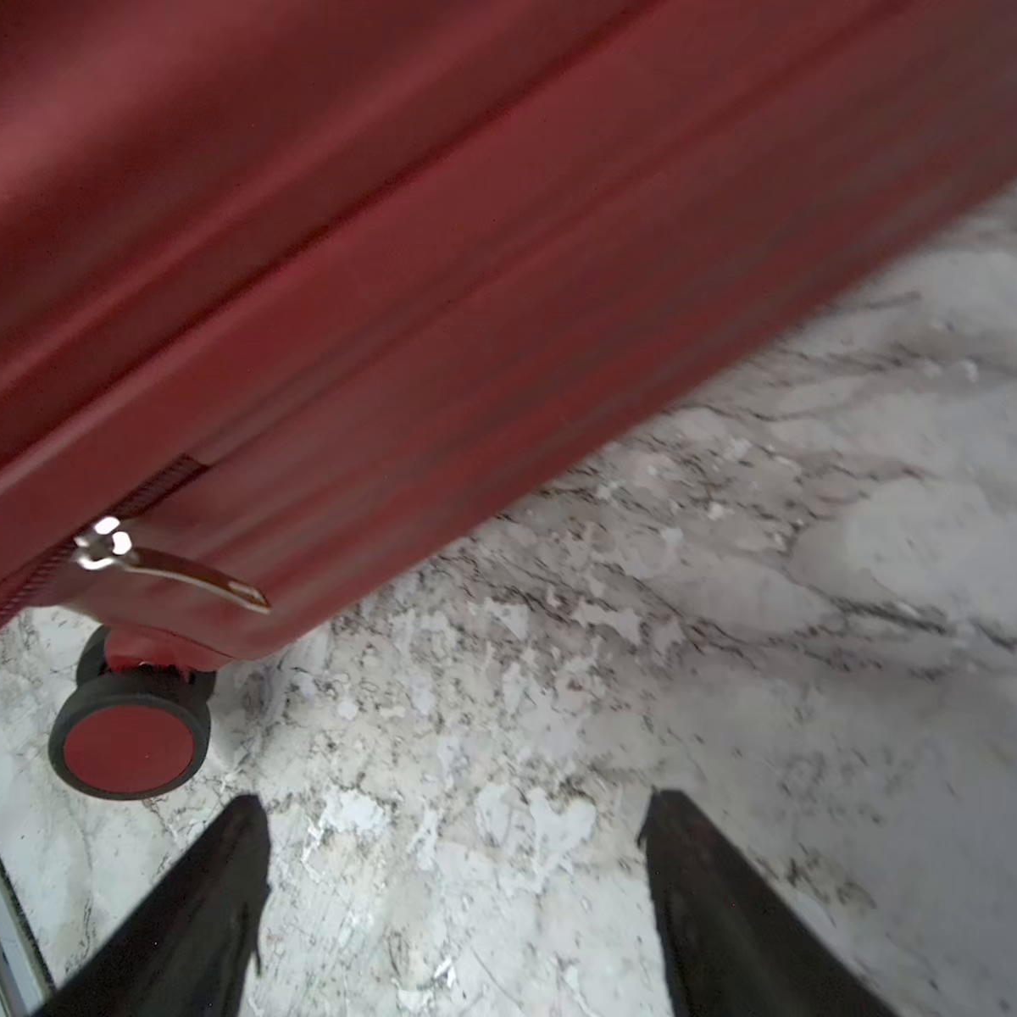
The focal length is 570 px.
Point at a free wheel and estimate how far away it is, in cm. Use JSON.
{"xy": [131, 736], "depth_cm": 19.4}
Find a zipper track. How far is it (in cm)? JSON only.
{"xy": [10, 606], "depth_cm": 12.1}
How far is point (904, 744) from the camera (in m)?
0.17
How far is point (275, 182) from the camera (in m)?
0.09
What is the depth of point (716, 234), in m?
0.13
